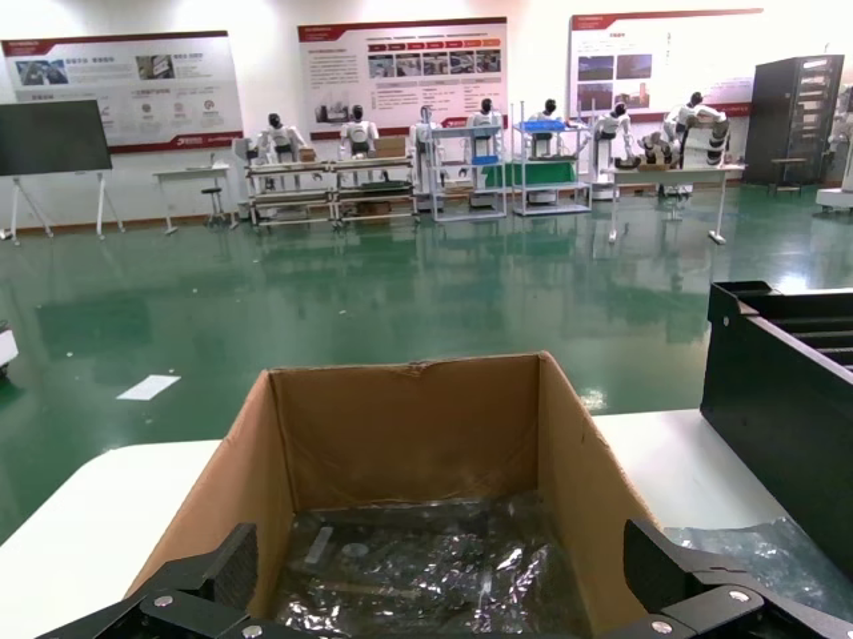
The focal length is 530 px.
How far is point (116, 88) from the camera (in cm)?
588.8
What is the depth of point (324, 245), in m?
5.418
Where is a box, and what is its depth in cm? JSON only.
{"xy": [489, 426], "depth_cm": 46.1}
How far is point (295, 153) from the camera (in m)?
6.030
